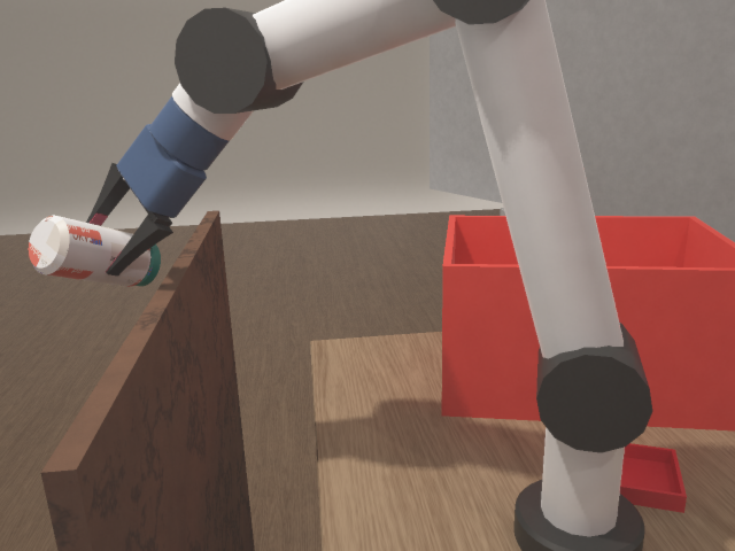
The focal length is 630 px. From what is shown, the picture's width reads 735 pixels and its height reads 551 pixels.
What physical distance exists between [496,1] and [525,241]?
0.193 meters

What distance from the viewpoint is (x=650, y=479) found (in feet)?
2.407

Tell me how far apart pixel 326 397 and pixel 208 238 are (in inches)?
11.60

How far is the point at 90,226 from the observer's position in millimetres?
666

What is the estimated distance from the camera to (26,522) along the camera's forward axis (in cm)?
175.3

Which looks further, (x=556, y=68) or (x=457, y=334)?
(x=457, y=334)

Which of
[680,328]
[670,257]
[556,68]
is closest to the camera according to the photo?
[556,68]

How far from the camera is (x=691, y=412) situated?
83.0 centimetres

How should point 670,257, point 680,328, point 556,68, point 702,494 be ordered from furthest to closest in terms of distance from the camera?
1. point 670,257
2. point 680,328
3. point 702,494
4. point 556,68

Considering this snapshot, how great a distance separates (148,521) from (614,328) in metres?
0.426

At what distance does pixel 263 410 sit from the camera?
2.302 meters

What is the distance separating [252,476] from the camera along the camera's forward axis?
192.3cm

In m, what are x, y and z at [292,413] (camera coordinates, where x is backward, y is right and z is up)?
(-2.273, -0.270, -0.497)

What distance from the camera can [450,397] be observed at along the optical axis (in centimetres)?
87.6

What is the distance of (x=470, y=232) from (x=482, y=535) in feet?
1.835

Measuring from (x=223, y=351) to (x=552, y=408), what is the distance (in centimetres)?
60.4

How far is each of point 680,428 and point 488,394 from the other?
0.832 ft

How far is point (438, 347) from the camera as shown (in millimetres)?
1107

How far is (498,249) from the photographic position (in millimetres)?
1096

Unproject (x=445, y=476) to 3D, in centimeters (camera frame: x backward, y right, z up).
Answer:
(-75.4, 9.2, -24.0)

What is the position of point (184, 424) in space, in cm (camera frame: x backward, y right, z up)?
(-68.1, -19.7, -16.0)

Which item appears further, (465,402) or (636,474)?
(465,402)
